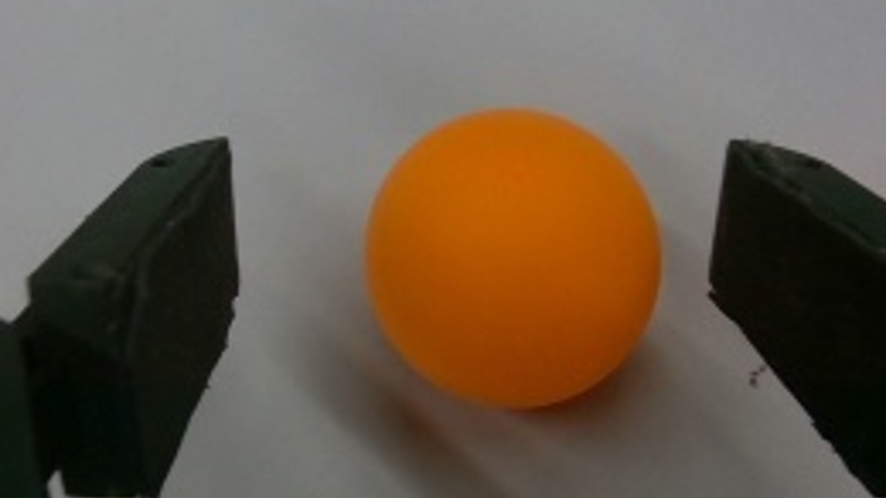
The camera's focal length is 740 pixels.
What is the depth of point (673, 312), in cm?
11.9
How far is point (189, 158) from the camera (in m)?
0.09
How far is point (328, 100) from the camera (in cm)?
14.0
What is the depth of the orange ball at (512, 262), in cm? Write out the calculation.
Real size ≈ 3.8 cm
Edge pixels: (512, 110), (512, 407)
Apparent size = 407 − 110 = 297 px
Distance = focal length × real size / apparent size = 740 × 3.8 / 297 = 9.5 cm
